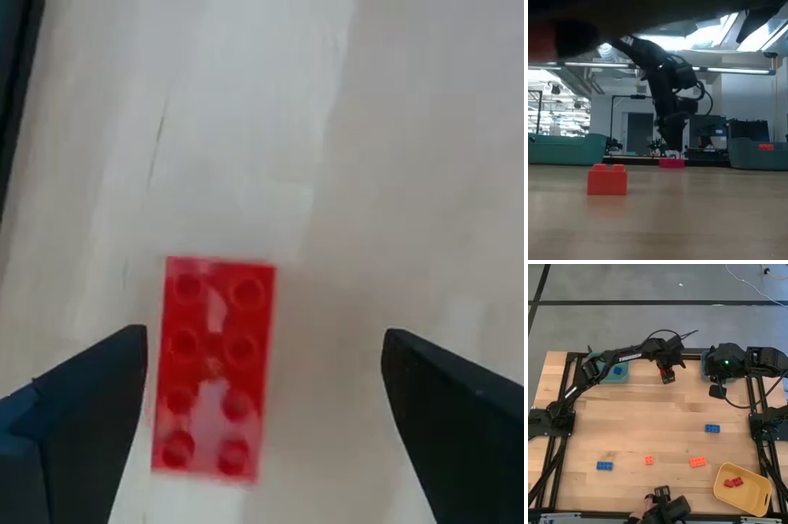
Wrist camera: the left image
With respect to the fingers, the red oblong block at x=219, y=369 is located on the left.
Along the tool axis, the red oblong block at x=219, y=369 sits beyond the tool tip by 19 millimetres.
